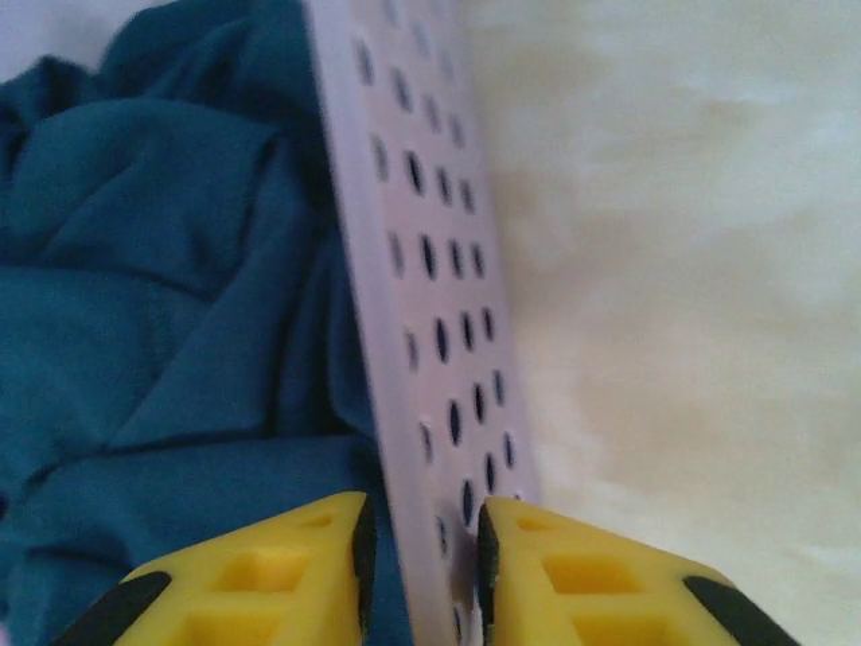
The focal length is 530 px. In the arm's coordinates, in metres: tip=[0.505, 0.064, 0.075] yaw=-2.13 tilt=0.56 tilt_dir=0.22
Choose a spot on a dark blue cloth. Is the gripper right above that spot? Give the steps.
Dark blue cloth: at (162, 296)
Where the gripper would land: (426, 520)
Gap right in the image ~ -0.099 m
Gap up in the image ~ 0.038 m
Image right, in the arm's axes = (cos(yaw), sin(yaw)) = (cos(-2.13), sin(-2.13)) = (-0.531, -0.848)
Image up, in the arm's axes = (-sin(yaw), cos(yaw)) = (0.848, -0.531)
Move = gap right * image right + gap up * image up = -0.099 * (-0.531, -0.848) + 0.038 * (0.848, -0.531) = (0.085, 0.064) m
New position = tip + move = (0.505, 0.064) + (0.085, 0.064) = (0.590, 0.128) m
Distance to move = sqrt(0.085**2 + 0.064**2) = 0.106 m
Lined up (within 0.02 m)? 0.106 >= 0.02, so no
